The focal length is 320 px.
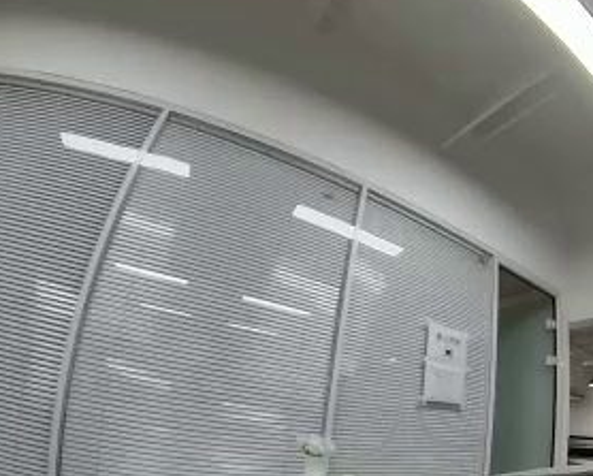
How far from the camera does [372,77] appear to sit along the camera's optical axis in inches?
95.15

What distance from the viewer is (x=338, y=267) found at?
168.2 centimetres

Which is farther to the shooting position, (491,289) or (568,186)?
(568,186)

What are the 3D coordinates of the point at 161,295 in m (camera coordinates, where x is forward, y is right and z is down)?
(1.380, -0.575, 0.216)

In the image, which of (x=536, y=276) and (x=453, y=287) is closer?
(x=453, y=287)

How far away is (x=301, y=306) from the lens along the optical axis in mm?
1537

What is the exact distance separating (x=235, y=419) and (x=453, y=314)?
140.1cm

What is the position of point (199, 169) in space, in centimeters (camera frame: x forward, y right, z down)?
(167.7, -47.1, -33.7)

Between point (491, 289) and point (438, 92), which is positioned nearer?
point (491, 289)

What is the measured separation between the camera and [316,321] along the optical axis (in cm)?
152.7

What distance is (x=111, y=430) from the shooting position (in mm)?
1097

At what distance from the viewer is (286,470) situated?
1.181 m

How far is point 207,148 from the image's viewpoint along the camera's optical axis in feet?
5.725

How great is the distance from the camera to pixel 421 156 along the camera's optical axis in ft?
7.413

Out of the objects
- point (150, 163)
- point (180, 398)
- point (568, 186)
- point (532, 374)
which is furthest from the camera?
point (568, 186)

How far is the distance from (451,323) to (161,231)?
1643mm

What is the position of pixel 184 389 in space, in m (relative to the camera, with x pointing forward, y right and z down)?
(1.239, -0.484, 0.577)

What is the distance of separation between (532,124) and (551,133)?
0.690 feet

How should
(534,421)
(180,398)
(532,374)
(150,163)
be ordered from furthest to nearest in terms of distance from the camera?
(532,374) > (534,421) > (150,163) > (180,398)

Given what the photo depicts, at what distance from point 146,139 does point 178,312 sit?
0.853 metres

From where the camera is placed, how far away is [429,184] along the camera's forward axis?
2173 mm

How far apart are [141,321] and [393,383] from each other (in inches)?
48.11

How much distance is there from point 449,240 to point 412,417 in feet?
3.983
